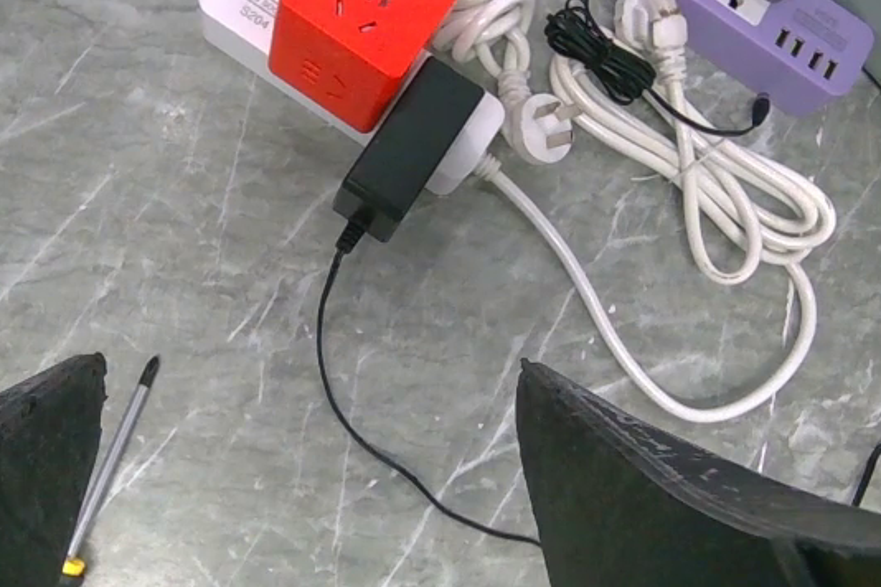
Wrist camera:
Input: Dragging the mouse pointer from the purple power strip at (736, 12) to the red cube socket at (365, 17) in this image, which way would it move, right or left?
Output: left
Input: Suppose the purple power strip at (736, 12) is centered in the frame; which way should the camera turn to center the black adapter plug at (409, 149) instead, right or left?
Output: left
